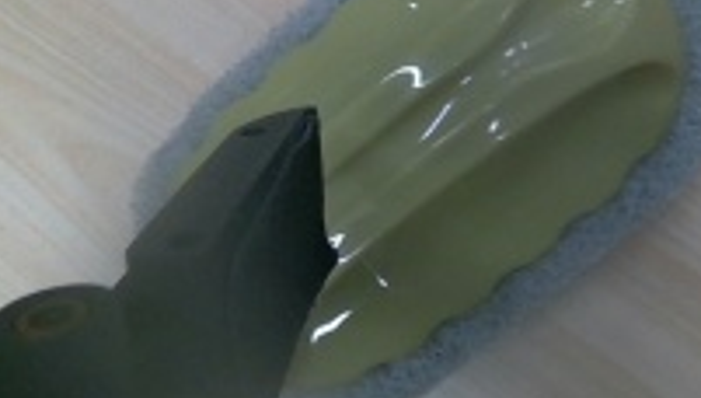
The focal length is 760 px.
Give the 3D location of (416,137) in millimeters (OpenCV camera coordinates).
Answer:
(12, -10, 129)

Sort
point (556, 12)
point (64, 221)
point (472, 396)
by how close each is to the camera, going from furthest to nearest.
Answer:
1. point (64, 221)
2. point (472, 396)
3. point (556, 12)

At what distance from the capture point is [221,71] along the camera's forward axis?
0.629 feet

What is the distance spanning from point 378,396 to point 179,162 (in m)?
0.07

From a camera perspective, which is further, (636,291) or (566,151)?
(636,291)

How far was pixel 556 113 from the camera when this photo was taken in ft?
0.41

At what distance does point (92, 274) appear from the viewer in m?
0.21

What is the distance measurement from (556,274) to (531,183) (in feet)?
0.08

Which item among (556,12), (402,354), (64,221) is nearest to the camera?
(556,12)

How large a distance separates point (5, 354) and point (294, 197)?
0.03 m

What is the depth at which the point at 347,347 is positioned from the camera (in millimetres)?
159

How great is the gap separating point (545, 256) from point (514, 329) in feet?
0.11

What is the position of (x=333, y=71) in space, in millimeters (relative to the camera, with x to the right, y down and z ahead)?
(-3, -24, 141)

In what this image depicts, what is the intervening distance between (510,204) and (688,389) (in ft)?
0.22

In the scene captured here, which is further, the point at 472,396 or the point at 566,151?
the point at 472,396

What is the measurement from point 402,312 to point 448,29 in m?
0.06

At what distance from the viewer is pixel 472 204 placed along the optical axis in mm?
141

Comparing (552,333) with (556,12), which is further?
(552,333)

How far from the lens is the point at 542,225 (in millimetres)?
145

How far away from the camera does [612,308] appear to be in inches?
6.72

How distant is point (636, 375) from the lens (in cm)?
17.2

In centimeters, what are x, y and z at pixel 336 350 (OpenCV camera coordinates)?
(-0.2, 3.0, 16.0)

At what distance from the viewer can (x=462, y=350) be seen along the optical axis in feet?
0.53
